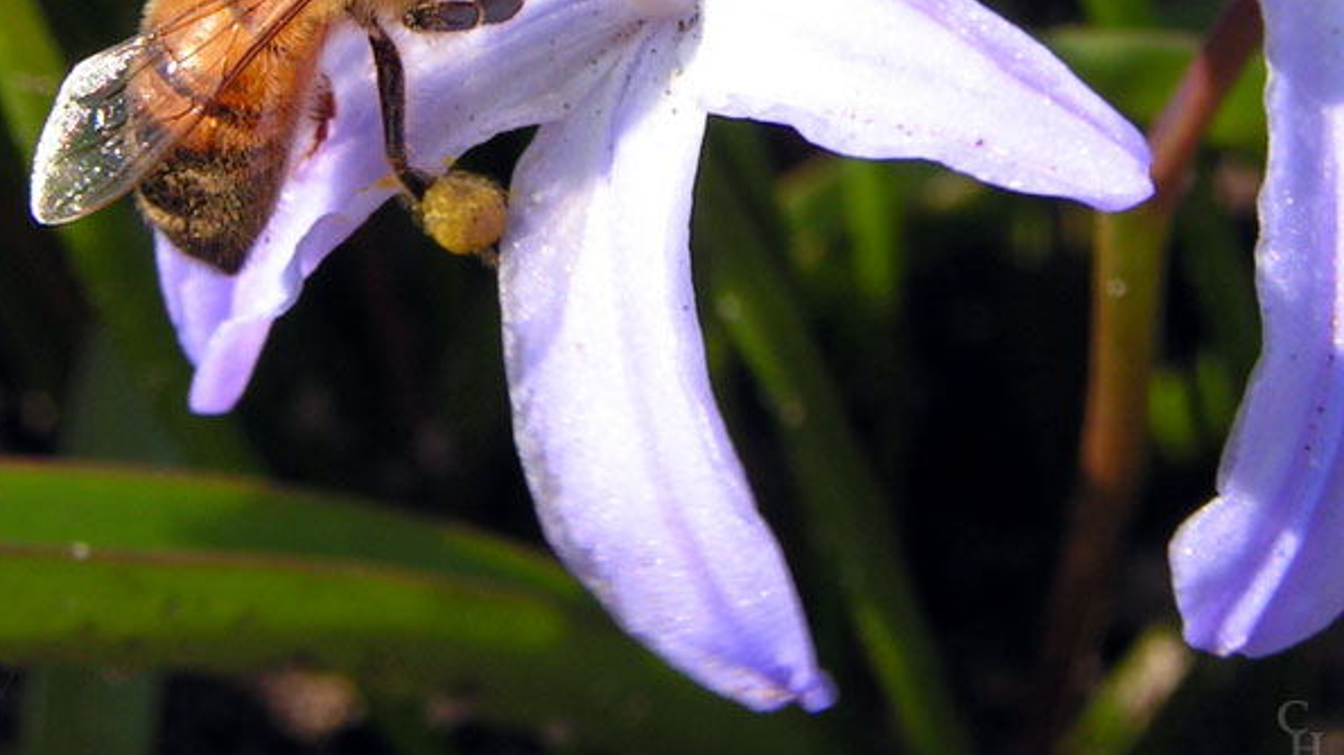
distance camera the flower stem near (1126,365)
Give it in cm. Roughly is fine. Spell it out.
nine centimetres
Please estimate how far the flower stem near (1126,365) lies from the pale blue petal near (640,389). Give it in cm. Roughly is fine. Spell it out.
two centimetres
I'd like the distance from the camera to the pale blue petal near (640,389). Give it in cm. Roughly is fine. Spell it out.
seven centimetres
What's the camera depth reading for the point at (263,148) in cm? Roughly is fine. Spell it out.
eight centimetres
